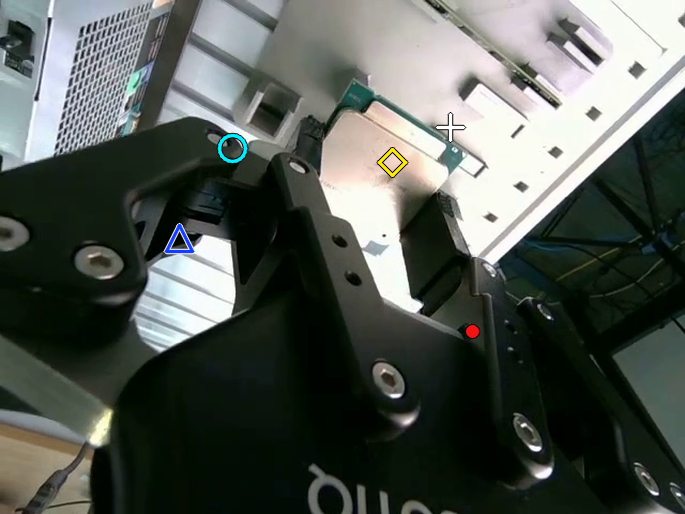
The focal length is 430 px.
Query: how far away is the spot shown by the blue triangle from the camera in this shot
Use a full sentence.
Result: Relative to the camera, the spot shown by the blue triangle sits at a depth of 103mm.
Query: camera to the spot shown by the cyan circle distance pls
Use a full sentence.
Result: Looking through the camera, the spot shown by the cyan circle is about 108mm away.
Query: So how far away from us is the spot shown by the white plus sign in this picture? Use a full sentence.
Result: From the look of it, the spot shown by the white plus sign is 345mm from the camera.
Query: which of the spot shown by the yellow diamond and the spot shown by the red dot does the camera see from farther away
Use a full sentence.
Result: Between the spot shown by the yellow diamond and the spot shown by the red dot, the object deeper in the scene is the spot shown by the yellow diamond.
